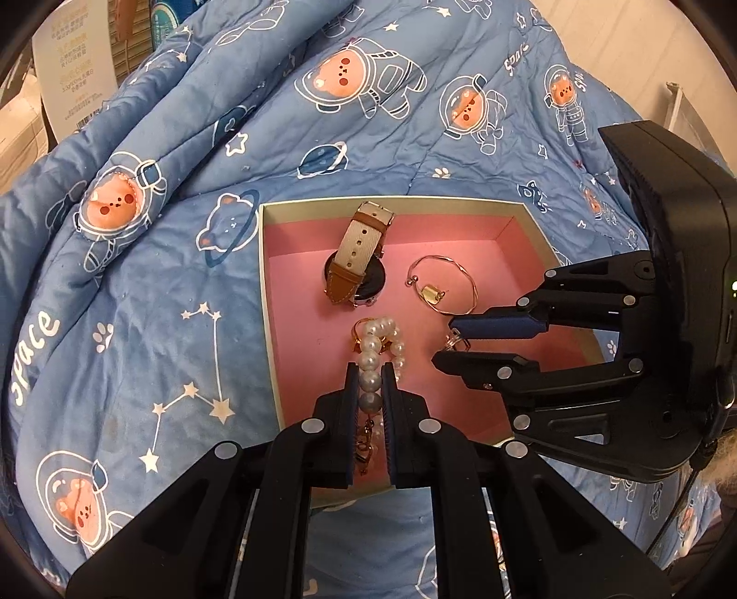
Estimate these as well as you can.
Question: Need depth of the spot at (130,224) from the camera. In cm, please. Reply in plain English.
Answer: Seen from the camera, the spot at (130,224) lies at a depth of 13.6 centimetres.

Question: Which object, the spot at (354,426) or the spot at (236,405), has more distance to the camera? Reply in plain English.
Answer: Of the pair the spot at (354,426) and the spot at (236,405), the one farther out is the spot at (236,405).

Question: Compared with the spot at (289,85), is the spot at (523,426) farther from the camera? (yes/no)
Answer: No.

Question: depth from camera for the spot at (255,210)
In cm, please. Reply in plain English.
Answer: Looking through the camera, the spot at (255,210) is about 19.1 centimetres away.

